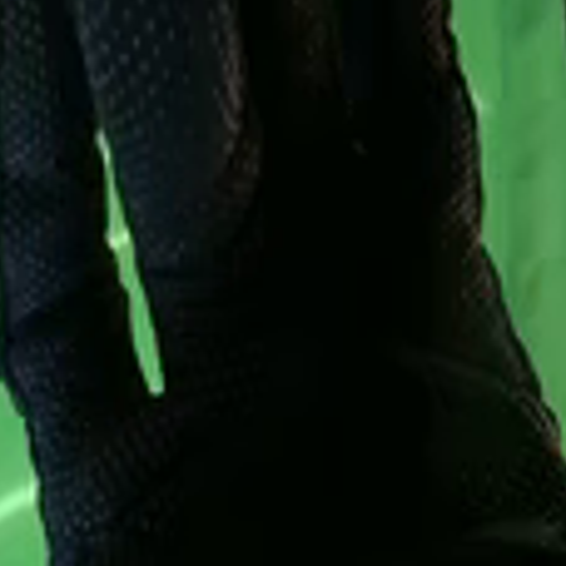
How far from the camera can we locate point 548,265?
3.357ft

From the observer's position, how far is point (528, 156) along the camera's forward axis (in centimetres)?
96.4

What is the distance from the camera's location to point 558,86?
36.75 inches

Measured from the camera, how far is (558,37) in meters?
0.911

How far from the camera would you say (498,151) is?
0.956 meters
